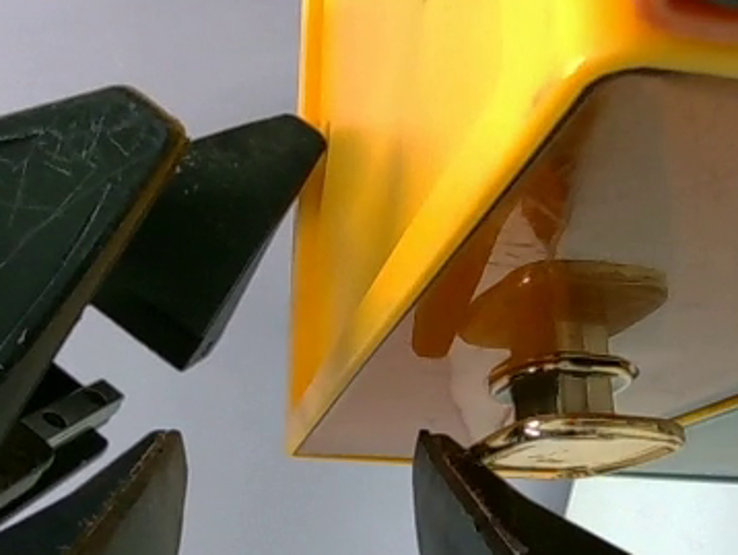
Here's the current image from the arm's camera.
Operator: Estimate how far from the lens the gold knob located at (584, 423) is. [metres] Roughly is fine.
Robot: Roughly 0.12 m.
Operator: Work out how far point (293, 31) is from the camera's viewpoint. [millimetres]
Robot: Around 497 mm.
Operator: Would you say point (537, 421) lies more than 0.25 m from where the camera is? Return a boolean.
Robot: False
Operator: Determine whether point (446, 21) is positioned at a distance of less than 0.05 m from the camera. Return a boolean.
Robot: False
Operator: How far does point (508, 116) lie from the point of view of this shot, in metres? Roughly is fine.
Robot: The depth is 0.07 m.
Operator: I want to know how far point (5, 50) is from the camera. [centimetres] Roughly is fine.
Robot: I'd estimate 47 cm.
